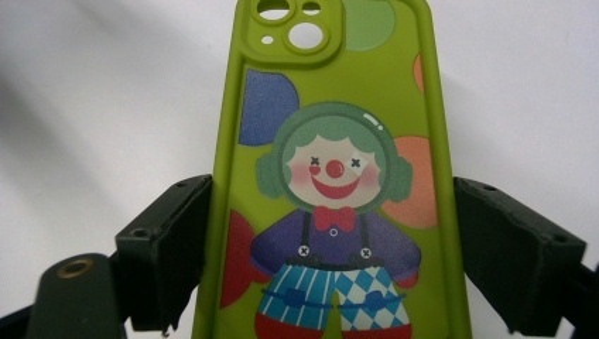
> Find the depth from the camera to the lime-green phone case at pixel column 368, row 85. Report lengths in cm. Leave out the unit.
9.4
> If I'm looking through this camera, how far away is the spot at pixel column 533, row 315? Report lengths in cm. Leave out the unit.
6.2
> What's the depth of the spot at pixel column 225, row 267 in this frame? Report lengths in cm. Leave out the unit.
7.7
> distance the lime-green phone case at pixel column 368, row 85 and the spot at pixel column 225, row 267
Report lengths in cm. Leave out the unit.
6.6
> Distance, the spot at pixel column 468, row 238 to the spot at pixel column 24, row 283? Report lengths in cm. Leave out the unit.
19.4
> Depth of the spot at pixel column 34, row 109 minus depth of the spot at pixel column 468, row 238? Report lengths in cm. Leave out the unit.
10.8
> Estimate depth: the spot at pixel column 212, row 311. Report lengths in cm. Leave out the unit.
7.4
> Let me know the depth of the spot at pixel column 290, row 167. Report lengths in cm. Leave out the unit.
8.6
